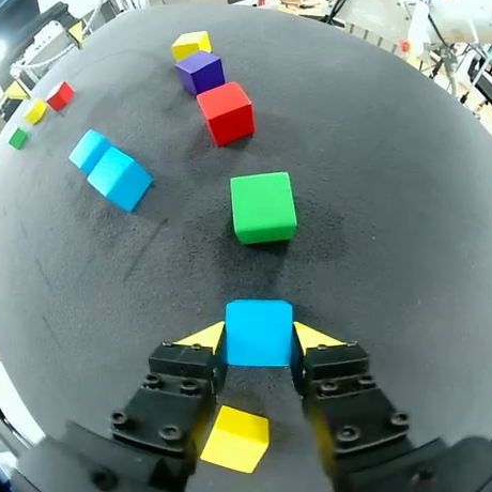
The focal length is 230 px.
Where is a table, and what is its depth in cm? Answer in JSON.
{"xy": [418, 191], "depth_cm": 13.8}
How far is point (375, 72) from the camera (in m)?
0.17
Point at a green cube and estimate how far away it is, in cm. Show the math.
Location: (263, 208)
Endpoints: (232, 212), (295, 205)
Size in pixels = sqrt((295 - 232)^2 + (212 - 205)^2) = 63 px
Actual size ≈ 3.1 cm
Depth = focal length * actual size / size in pixels = 230 * 3.1 / 63 = 11.3 cm
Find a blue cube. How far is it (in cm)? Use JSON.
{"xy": [259, 332], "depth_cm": 10.0}
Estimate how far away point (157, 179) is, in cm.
14.8
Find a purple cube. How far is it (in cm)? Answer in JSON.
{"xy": [199, 72], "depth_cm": 13.9}
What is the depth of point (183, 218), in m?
0.14
